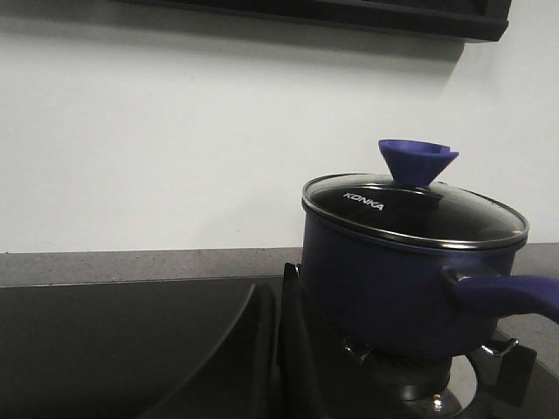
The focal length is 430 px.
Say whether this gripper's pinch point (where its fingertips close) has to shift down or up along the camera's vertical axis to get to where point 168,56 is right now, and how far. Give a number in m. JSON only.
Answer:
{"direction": "up", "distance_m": 0.194}

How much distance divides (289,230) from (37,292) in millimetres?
317

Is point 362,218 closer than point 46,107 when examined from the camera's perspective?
Yes

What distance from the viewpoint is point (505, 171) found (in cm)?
67.6

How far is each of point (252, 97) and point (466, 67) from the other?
1.011 ft

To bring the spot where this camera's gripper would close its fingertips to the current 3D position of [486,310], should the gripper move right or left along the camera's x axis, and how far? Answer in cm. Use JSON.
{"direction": "right", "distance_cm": 11.5}

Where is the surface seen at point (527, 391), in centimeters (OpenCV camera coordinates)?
(20.2, 16.3, 35.5)

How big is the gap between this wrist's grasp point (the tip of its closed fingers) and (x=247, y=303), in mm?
20

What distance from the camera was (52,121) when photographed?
0.502 m

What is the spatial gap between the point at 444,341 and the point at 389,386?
64 millimetres

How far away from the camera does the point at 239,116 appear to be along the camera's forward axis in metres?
0.553

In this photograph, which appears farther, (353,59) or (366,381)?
(353,59)

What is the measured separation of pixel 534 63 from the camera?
635 millimetres

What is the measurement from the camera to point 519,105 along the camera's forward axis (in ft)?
2.125

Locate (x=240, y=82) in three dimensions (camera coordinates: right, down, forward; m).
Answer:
(-0.049, -0.138, 0.540)

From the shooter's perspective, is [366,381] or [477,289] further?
[477,289]

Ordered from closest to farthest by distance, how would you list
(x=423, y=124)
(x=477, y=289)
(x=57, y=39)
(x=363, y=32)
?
(x=477, y=289), (x=57, y=39), (x=363, y=32), (x=423, y=124)

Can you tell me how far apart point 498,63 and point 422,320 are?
1.591 ft

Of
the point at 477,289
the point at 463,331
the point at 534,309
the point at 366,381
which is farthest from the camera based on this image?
the point at 463,331

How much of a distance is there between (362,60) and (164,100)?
26.0 centimetres

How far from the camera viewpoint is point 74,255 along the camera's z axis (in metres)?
0.543

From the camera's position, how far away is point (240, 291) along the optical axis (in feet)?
1.600

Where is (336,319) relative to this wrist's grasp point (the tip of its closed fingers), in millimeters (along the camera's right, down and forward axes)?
(41, 59, 194)

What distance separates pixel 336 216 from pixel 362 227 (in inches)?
0.86

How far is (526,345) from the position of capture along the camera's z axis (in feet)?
1.416

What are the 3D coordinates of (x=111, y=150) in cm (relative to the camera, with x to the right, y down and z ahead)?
(-20.5, -5.1, 52.7)

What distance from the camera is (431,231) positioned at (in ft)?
0.896
